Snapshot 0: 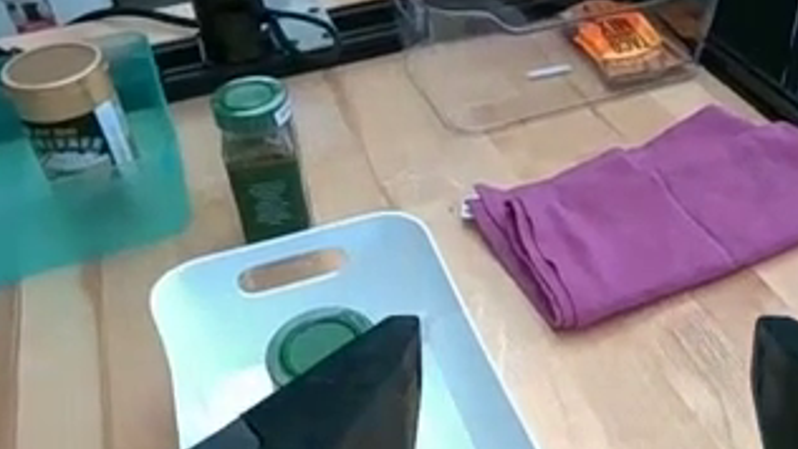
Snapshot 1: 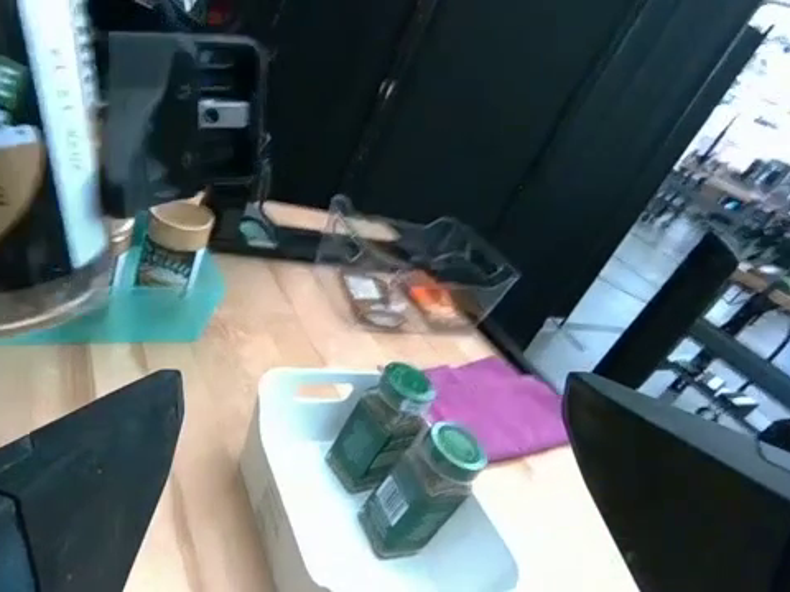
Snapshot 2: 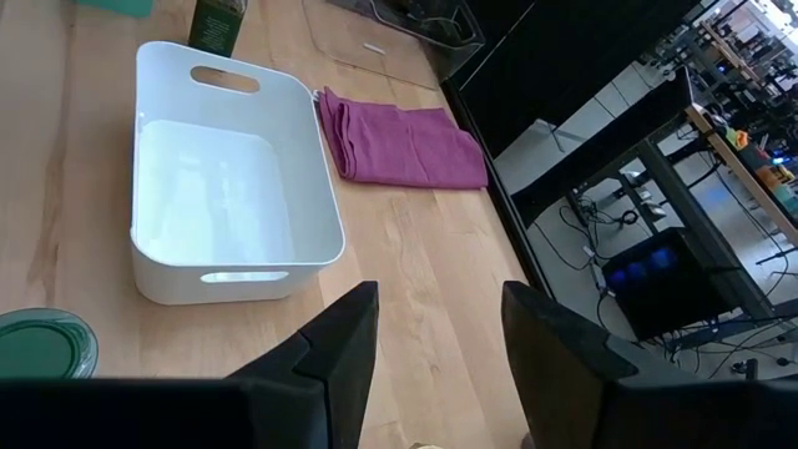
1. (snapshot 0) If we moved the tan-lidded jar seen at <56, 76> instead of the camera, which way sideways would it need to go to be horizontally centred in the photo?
right
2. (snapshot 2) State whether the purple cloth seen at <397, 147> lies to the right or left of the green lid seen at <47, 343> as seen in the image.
right
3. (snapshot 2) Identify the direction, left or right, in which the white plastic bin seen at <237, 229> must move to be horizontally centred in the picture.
right
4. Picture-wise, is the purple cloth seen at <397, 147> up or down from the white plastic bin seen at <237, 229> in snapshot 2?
up
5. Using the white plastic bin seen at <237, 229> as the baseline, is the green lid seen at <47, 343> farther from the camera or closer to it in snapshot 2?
closer
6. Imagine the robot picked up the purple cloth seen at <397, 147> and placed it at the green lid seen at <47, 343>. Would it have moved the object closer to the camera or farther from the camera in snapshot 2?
closer
